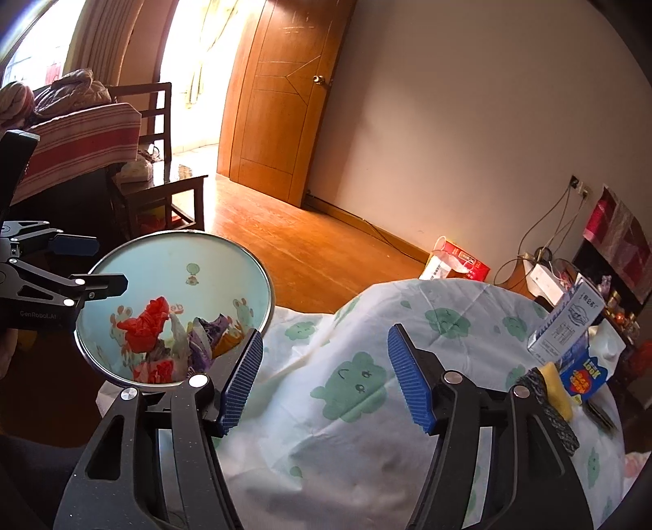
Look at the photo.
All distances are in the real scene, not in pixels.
Going straight from the spot at (467, 221) to the spot at (330, 230) covers 0.92 meters.
Going straight from the spot at (347, 320) to the spot at (234, 199) covers 1.76 meters.
Going straight from the spot at (393, 437) to the spot at (294, 62) covers 1.98 meters.
